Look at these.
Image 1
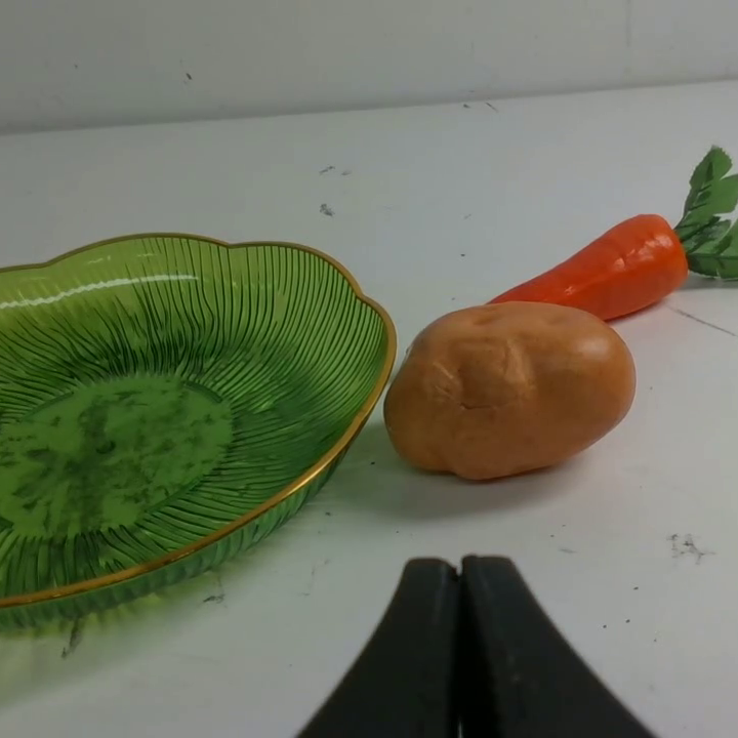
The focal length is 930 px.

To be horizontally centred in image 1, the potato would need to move left.
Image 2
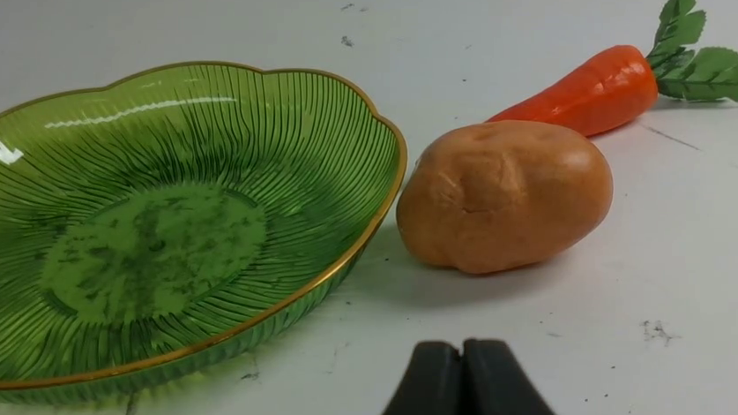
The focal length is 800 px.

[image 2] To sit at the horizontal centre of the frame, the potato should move left.
